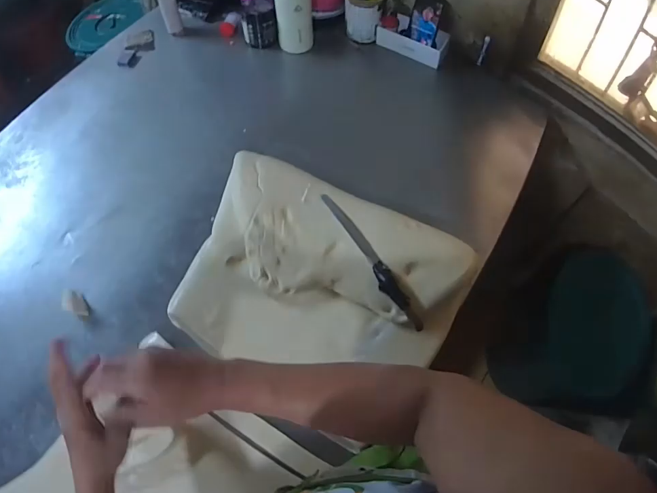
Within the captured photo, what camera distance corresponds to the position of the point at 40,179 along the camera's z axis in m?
0.81

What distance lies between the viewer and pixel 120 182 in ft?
2.70

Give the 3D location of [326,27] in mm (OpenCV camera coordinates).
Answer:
(16, -577, 1007)

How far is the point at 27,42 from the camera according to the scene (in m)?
1.58

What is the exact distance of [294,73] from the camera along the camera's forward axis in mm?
1005

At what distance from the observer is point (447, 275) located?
2.276 feet

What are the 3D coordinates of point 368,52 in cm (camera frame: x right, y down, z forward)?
(12.6, -50.9, 103.3)

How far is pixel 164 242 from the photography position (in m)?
0.77

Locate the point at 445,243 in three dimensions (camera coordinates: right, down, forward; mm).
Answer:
(210, -1, 728)

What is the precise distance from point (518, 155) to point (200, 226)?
75.9 cm

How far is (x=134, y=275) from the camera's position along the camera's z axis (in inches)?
29.11

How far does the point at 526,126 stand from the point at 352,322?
2.281 ft

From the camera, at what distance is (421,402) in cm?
39.3

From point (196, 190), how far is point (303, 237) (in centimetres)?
26.7

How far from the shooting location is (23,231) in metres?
0.75
